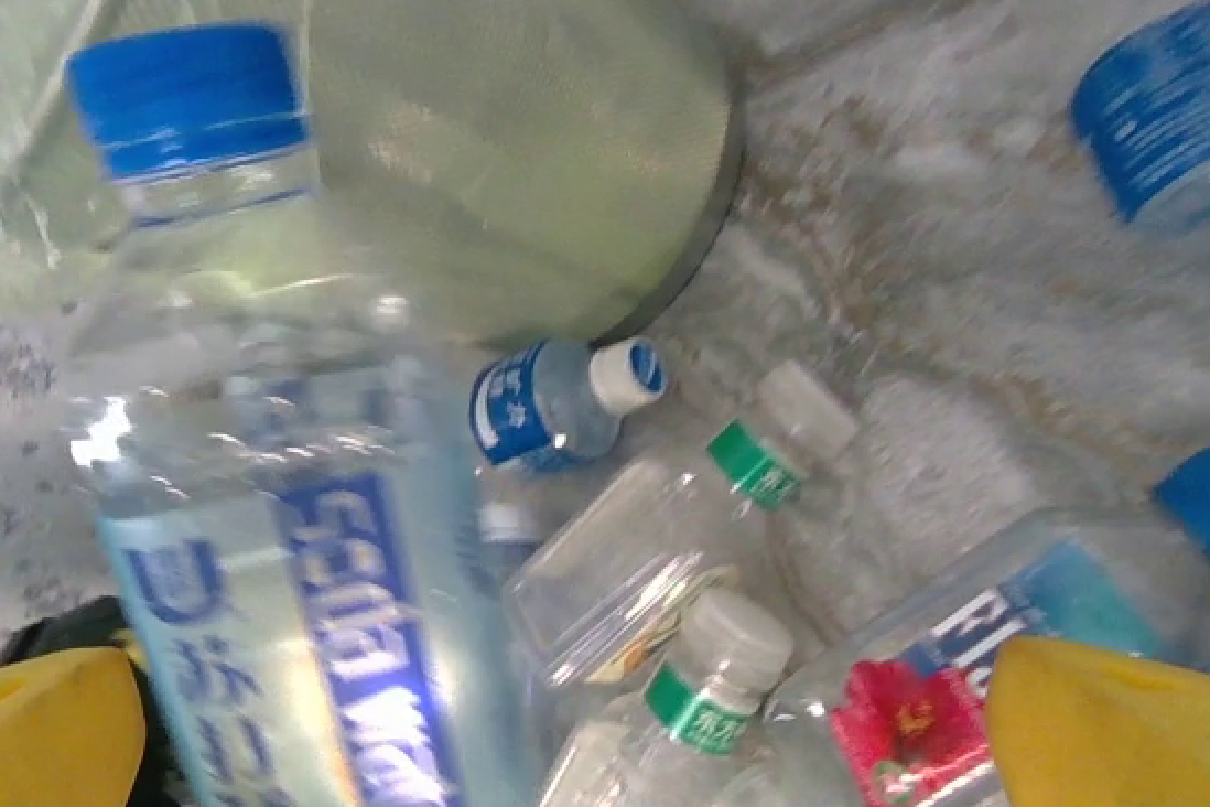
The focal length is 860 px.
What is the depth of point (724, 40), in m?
0.45
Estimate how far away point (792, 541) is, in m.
0.35
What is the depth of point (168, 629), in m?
0.13
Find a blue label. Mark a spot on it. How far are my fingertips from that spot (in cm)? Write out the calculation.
Where the fingertips would meet: at (565, 686), depth ~ 9.3 cm
Blue label: at (1065, 596), depth ~ 23.5 cm
Ahead = object depth - fingertip depth = 23.5 - 9.3 = 14.2 cm
Right of the fingertips ~ 13.9 cm
Down from the fingertips ~ 3.0 cm
Total distance = sqrt(ahead**2 + right**2 + down**2) = sqrt(14.2**2 + 13.9**2 + 3.0**2) = 20.1 cm
